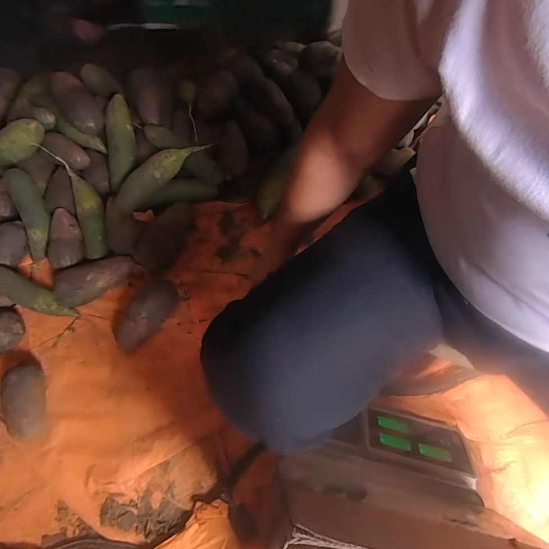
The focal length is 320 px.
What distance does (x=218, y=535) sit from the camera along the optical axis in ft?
1.806

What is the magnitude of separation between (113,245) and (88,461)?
0.433 meters

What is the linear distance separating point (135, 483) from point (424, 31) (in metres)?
0.748

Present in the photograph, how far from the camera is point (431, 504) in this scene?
47.9 cm

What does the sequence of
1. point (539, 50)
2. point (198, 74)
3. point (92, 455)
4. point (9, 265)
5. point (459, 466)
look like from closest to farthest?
point (539, 50)
point (459, 466)
point (92, 455)
point (9, 265)
point (198, 74)

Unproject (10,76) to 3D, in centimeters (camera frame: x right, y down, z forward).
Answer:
(-65.0, -48.8, 78.0)

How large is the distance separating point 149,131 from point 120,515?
75.8 centimetres

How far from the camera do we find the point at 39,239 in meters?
0.678

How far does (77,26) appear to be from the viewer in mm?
864

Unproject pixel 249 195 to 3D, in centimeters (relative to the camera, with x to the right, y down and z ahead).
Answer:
(-6.0, -18.9, 76.0)

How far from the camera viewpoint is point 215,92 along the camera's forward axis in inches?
28.89

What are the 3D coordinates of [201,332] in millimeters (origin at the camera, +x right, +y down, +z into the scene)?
(-153, 122, 667)

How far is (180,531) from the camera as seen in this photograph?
0.556m

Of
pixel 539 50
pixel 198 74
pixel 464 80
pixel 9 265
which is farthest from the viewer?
pixel 198 74

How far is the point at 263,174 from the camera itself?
0.761 m

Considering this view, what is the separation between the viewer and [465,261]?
0.881 feet

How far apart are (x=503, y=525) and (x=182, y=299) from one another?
0.645m

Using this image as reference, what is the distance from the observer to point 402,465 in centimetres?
52.9

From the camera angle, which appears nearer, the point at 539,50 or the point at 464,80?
the point at 539,50

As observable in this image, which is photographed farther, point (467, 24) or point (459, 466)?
point (459, 466)

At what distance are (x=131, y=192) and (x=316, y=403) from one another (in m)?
0.570

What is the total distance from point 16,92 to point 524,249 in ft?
3.544

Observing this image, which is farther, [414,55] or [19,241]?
[19,241]
